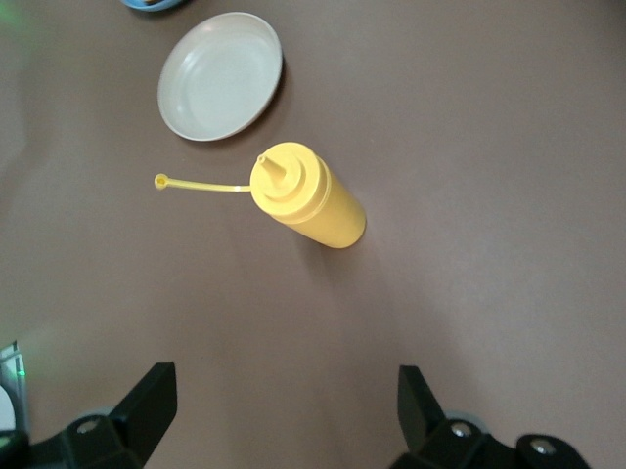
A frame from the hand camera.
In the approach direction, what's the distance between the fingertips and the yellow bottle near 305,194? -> 0.134m
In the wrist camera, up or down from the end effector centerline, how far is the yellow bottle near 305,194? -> Up by 0.076m
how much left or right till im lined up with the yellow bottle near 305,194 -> Right by 0.005m
